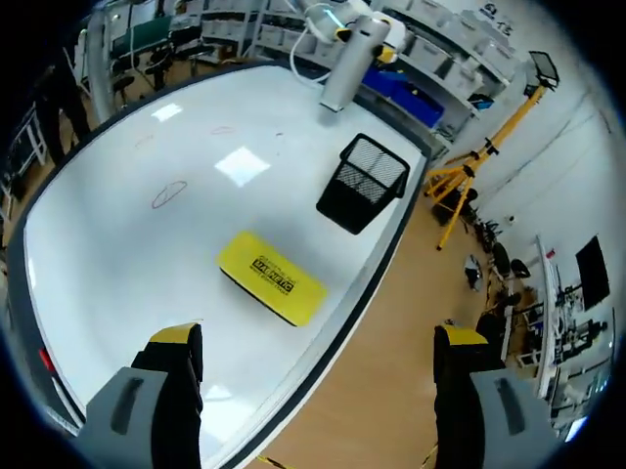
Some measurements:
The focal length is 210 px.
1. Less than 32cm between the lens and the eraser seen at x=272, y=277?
Yep.
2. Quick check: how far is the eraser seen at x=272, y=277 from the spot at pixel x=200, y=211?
About 12.8cm.
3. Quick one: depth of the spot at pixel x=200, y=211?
About 22.5cm.
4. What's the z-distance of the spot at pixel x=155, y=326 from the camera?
About 15.1cm.
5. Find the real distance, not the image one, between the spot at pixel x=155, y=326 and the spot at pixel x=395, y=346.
About 121.6cm.
